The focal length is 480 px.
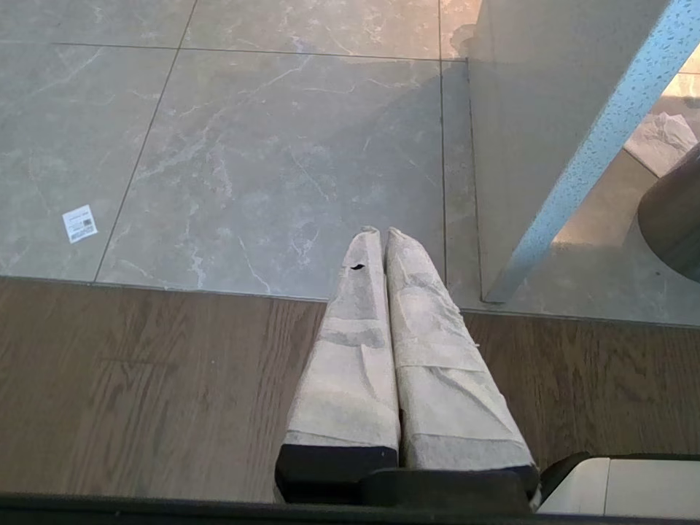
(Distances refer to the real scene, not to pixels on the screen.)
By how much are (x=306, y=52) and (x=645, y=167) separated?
0.769 m

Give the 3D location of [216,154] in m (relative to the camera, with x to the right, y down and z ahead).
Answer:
(-0.272, -0.218, 0.958)

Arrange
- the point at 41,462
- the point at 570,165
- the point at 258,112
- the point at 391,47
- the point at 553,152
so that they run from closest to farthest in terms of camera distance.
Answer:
the point at 570,165 → the point at 553,152 → the point at 41,462 → the point at 258,112 → the point at 391,47

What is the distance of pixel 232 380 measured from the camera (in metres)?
0.742

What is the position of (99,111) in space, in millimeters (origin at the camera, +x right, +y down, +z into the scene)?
(-544, -327, 1011)

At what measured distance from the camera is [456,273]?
83.8 centimetres

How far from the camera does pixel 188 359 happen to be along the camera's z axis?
755 millimetres

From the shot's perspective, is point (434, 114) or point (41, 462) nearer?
point (41, 462)

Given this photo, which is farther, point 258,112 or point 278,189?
point 258,112

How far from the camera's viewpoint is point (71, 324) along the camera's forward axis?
0.779 m

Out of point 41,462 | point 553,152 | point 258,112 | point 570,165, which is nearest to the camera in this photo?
point 570,165

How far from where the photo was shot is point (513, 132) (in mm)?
699

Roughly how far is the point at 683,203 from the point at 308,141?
2.223 feet

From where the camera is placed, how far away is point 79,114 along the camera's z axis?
3.306 ft

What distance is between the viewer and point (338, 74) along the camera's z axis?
107.6 cm

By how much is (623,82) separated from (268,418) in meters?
0.613

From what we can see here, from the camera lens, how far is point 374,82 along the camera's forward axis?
3.499ft

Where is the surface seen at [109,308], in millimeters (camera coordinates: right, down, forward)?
(-413, 78, 794)

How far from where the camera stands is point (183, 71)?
42.36 inches

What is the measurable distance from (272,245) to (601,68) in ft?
1.904

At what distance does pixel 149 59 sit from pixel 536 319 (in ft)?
3.309

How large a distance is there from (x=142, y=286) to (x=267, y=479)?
15.26 inches

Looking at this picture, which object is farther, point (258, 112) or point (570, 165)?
point (258, 112)
